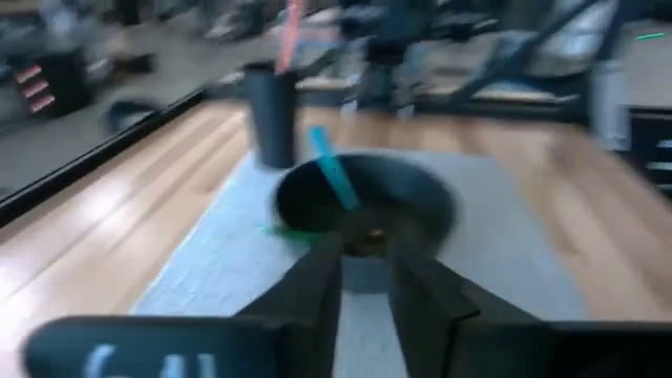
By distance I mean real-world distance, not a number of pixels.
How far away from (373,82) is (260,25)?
3.953 meters

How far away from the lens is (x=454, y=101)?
0.643 meters

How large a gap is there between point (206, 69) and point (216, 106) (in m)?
3.195

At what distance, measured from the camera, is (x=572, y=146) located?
0.542 metres

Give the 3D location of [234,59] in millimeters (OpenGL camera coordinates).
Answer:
(-1167, 1491, -3800)

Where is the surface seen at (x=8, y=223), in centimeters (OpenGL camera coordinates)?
(-36.0, -3.4, -36.8)

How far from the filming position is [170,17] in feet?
12.903

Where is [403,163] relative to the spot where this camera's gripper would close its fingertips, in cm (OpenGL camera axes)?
(5.2, 4.7, -21.8)

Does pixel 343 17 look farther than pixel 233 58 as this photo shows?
No

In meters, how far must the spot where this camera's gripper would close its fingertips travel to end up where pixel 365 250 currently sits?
0.183

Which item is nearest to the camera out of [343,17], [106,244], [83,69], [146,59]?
[106,244]

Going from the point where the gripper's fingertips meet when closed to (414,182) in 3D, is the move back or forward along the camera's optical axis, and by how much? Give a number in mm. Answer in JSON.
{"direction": "forward", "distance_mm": 214}

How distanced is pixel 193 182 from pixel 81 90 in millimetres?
3616

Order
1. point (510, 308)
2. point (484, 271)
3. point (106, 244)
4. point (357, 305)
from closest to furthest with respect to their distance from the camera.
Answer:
point (510, 308)
point (357, 305)
point (484, 271)
point (106, 244)

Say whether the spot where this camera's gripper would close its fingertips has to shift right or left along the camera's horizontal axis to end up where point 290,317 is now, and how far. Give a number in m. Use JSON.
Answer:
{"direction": "left", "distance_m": 0.018}

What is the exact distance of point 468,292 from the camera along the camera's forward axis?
0.068 metres

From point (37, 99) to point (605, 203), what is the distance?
13.130 feet

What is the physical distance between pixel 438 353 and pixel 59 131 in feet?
11.944

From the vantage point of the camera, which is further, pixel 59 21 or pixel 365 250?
pixel 59 21

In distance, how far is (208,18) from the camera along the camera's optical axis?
156.73 inches

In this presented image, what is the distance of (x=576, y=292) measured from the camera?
290 mm

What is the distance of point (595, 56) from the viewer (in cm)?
56.3

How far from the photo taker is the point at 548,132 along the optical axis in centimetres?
59.1

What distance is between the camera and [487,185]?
43.9cm

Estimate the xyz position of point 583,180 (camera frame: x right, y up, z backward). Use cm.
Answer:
(32.8, 1.6, -45.2)

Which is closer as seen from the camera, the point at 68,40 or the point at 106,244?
the point at 106,244

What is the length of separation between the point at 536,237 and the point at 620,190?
0.596 ft
